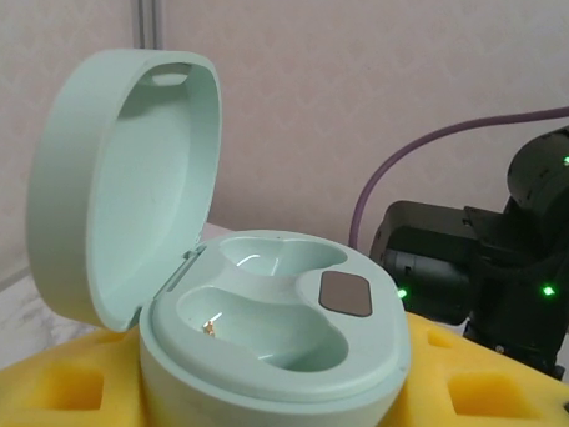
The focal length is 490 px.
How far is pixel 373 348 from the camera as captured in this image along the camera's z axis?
0.07m

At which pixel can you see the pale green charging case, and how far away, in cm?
[273,378], 6.4 cm

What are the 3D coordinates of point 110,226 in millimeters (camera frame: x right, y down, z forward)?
(-32, 2, 88)

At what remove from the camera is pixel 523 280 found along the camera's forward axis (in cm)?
27.5

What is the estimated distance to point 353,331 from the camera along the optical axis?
76 mm

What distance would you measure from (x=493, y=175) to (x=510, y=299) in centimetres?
41.3

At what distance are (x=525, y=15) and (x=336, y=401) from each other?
0.63 m

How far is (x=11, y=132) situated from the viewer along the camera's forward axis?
0.61m

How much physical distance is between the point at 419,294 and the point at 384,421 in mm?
231

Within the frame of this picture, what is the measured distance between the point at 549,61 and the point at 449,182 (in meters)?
0.20

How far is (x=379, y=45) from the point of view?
650 mm

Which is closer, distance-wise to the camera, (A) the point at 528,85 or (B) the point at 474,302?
(B) the point at 474,302

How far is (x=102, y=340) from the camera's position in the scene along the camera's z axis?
0.08m

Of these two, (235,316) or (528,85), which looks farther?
(528,85)

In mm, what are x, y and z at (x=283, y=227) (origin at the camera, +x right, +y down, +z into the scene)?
(-2, 24, 839)

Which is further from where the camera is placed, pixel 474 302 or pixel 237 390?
pixel 474 302

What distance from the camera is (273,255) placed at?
0.11m

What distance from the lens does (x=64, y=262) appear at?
6.8 centimetres
